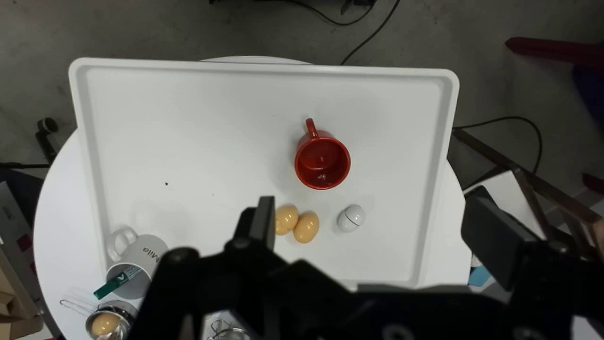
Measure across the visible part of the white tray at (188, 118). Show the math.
Real span ≈ 65.2 cm
Edges: (85, 166), (439, 178)
Span in the image = √((439 − 85)² + (178 − 166)²) = 354 px
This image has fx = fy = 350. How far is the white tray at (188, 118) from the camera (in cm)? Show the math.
Depth = focal length × real span / span in the image = 350 × 65.2 / 354 = 64.5 cm
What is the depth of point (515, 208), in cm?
102.6
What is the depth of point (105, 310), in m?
0.76
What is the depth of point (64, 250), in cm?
72.5
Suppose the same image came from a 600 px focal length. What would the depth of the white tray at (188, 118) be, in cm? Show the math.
Depth = focal length × real span / span in the image = 600 × 65.2 / 354 = 110.5 cm
